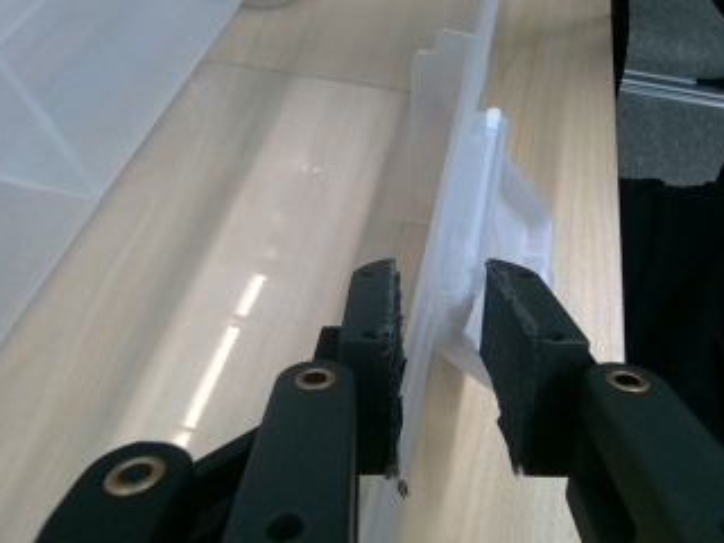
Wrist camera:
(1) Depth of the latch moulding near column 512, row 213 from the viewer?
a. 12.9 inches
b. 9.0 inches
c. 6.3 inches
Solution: c. 6.3 inches
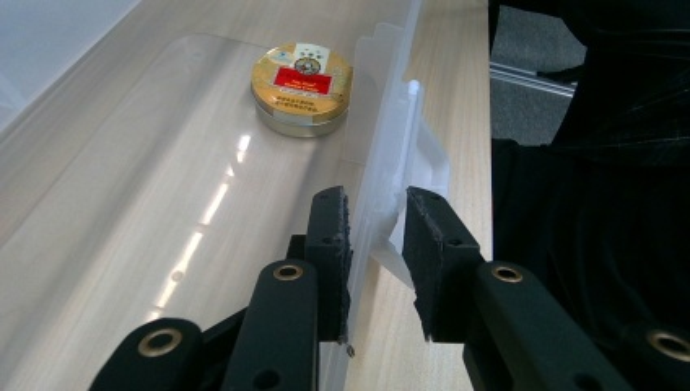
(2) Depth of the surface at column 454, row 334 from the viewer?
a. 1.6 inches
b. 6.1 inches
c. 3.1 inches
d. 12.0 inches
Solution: c. 3.1 inches
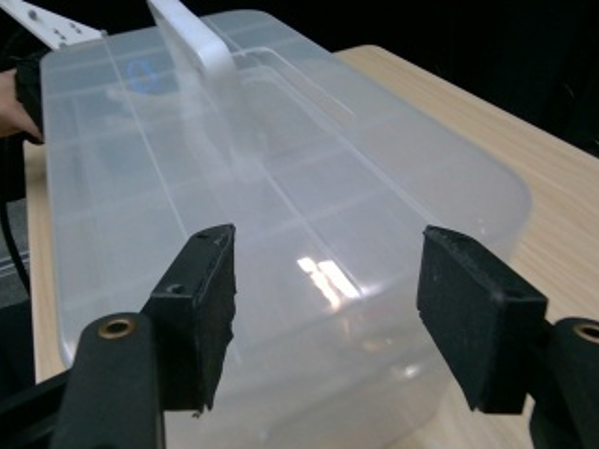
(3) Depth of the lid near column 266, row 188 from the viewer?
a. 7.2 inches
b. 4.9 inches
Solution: a. 7.2 inches
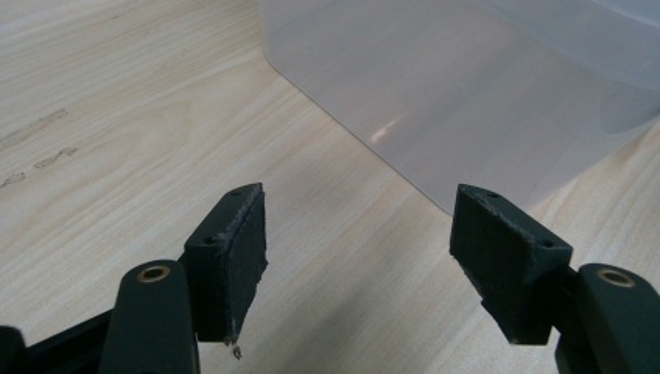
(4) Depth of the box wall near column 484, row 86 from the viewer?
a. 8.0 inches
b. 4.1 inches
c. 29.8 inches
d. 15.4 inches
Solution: a. 8.0 inches
